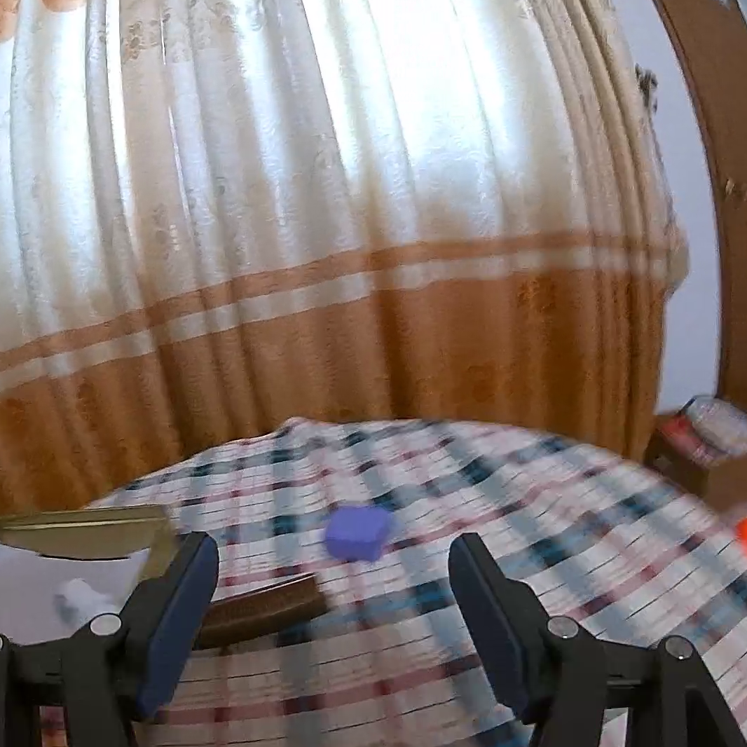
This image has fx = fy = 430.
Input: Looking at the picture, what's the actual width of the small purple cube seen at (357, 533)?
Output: Approximately 0.047 metres.
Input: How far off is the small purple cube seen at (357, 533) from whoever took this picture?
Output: Approximately 0.275 metres.
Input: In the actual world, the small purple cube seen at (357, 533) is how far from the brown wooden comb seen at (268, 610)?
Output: Approximately 0.080 metres.
